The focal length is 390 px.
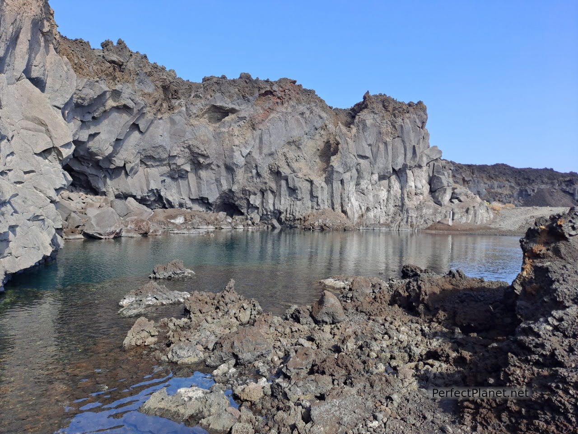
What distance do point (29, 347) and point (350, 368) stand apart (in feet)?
34.9

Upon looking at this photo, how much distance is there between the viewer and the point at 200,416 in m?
9.33

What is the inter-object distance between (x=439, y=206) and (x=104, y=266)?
222ft

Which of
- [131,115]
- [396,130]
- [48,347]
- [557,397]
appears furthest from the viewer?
[396,130]

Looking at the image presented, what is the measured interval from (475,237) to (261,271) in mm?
52017

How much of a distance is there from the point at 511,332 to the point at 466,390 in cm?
461

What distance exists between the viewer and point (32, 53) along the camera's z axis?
27266mm

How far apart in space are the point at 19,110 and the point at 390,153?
62.2m

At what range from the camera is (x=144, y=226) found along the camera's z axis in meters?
49.4

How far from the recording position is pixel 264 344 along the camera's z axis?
12.7 m

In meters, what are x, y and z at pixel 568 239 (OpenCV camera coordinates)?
(8.88, 0.71, 12.44)

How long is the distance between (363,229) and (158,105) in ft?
134

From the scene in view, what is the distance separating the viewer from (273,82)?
2692 inches

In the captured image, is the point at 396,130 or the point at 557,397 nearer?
the point at 557,397

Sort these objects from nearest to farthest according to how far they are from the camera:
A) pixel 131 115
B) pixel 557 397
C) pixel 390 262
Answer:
pixel 557 397 < pixel 390 262 < pixel 131 115

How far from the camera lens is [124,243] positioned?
4034 cm

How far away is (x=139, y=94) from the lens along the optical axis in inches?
2014

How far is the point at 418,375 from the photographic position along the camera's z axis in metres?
10.3

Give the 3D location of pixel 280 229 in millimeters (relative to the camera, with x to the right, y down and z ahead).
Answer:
(-1526, 2152, 67812)

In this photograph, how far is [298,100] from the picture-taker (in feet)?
226

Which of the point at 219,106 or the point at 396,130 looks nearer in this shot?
the point at 219,106

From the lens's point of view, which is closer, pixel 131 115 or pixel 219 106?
pixel 131 115

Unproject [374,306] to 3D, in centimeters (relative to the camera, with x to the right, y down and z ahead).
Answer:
(381, 400, 1753)
